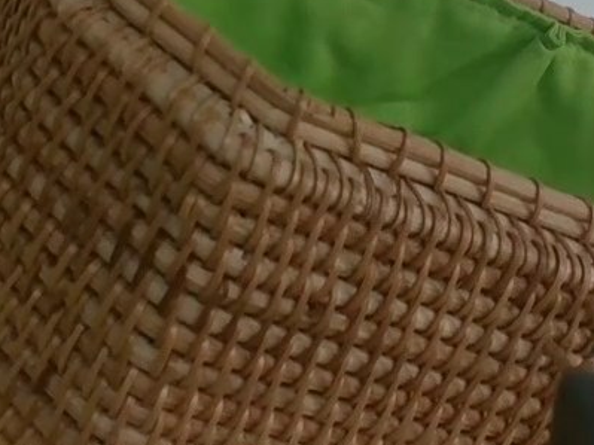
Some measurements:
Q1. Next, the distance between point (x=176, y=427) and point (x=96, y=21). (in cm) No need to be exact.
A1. Around 9 cm, point to point.

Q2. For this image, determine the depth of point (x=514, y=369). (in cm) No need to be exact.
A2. About 32 cm from the camera.

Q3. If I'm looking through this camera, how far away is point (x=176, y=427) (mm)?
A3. The depth is 303 mm.

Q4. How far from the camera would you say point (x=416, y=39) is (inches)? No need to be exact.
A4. That's 17 in.

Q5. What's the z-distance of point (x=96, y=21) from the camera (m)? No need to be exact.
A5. Roughly 0.28 m from the viewpoint.

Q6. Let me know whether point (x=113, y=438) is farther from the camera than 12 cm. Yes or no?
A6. Yes.

